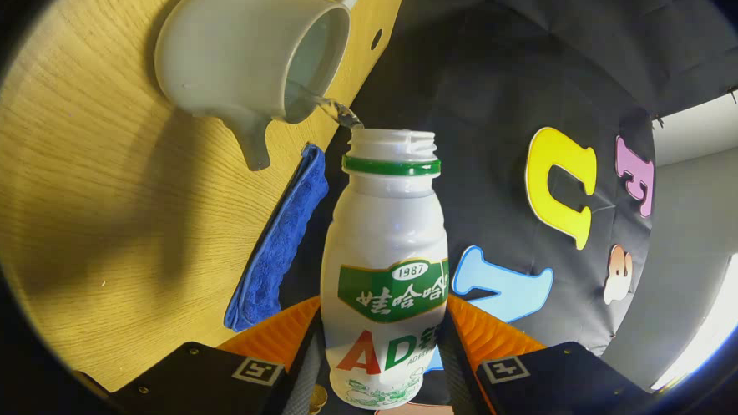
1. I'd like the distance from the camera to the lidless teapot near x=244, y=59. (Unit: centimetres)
5 cm
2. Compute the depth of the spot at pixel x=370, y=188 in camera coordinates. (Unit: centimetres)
9 cm
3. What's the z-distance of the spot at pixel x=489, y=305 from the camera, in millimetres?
481 mm
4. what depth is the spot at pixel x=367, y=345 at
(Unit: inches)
4 in
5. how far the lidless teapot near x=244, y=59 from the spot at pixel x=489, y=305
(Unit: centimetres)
58 cm
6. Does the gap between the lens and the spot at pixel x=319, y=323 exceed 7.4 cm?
Yes
